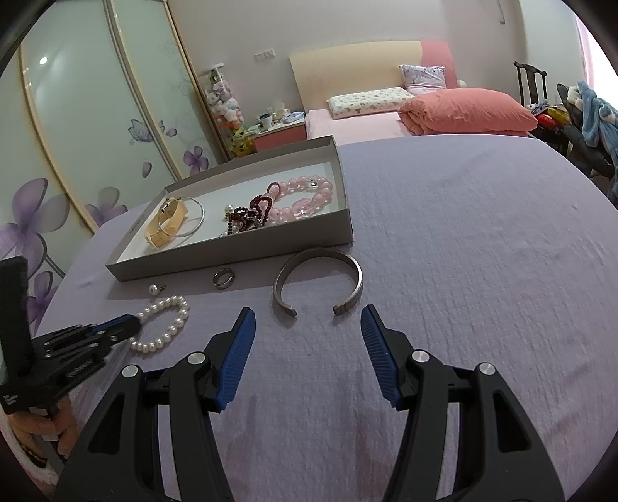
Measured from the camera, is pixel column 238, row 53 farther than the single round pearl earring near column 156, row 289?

Yes.

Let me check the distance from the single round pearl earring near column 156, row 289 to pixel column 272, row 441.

distance from the single round pearl earring near column 156, row 289 to pixel column 272, row 441 is roughly 19.5 cm

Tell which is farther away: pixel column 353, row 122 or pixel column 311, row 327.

Between pixel column 311, row 327 and pixel column 353, row 122, the one that lies farther from the camera is pixel column 353, row 122.

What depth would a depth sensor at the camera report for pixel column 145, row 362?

The z-distance from the camera to pixel column 145, row 362 is 16.0 cm.

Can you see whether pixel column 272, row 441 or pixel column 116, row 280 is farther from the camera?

Of pixel column 272, row 441 and pixel column 116, row 280, the more distant from the viewpoint is pixel column 116, row 280.

